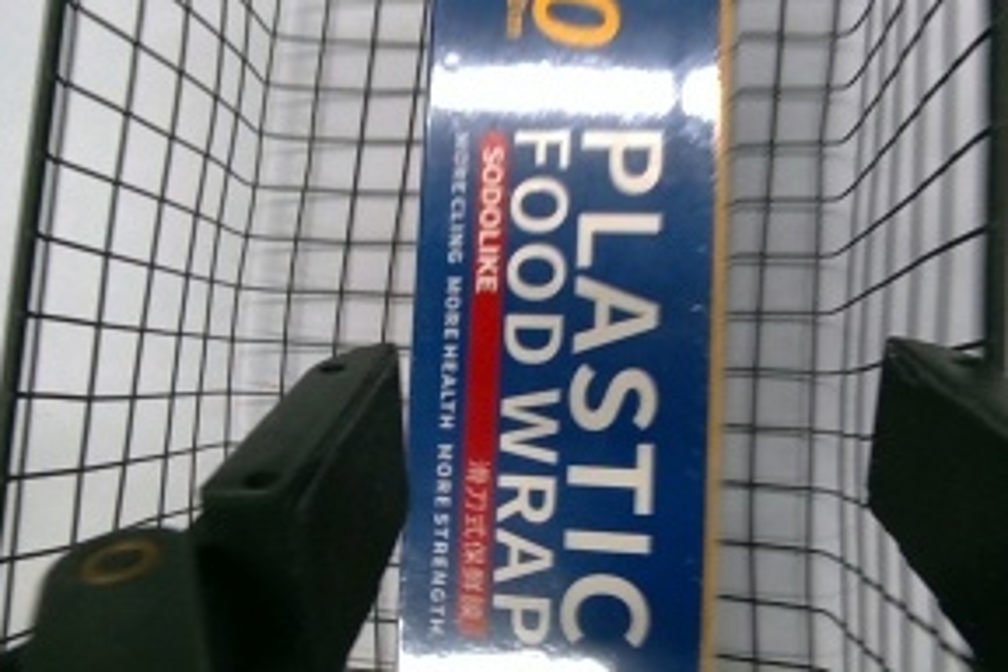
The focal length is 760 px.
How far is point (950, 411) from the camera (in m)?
0.079
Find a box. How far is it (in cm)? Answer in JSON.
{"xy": [565, 379], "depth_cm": 12.4}
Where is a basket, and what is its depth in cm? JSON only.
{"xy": [215, 253], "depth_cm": 18.1}
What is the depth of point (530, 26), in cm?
12.9
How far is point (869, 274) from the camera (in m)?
0.175
